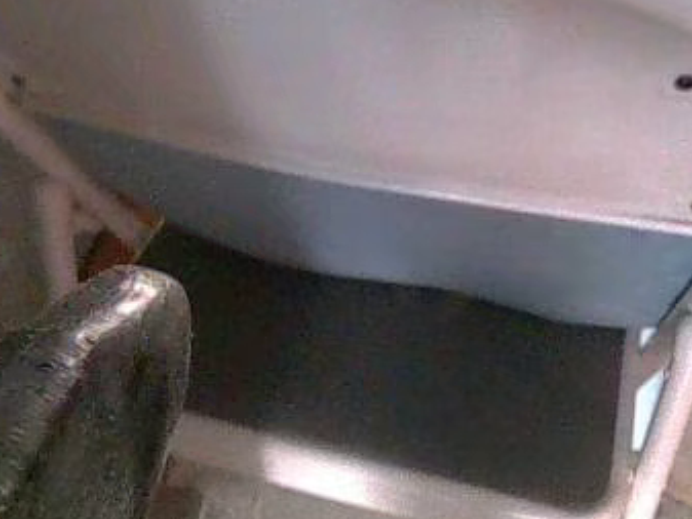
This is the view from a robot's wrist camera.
The spot at (109, 485) from the white folding chair @ (354, 148), distance, in cm? No need to be exact. Return JSON.
Answer: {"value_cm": 28}
Which one is less deep in the scene, the spot at (458, 81) or the white folding chair @ (354, 148)? Return JSON.
Answer: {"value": "spot at (458, 81)"}
What distance is the spot at (553, 382) from the camera at, in cm? No need to be exact. Return JSON.
Answer: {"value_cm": 53}
Along the viewing direction, how far away is the spot at (109, 485), in cm? No need to be exact. Return JSON.
Answer: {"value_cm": 8}
Depth to the spot at (44, 245), please. I need it in cm. No need to be exact. Return JSON.
Answer: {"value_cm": 54}
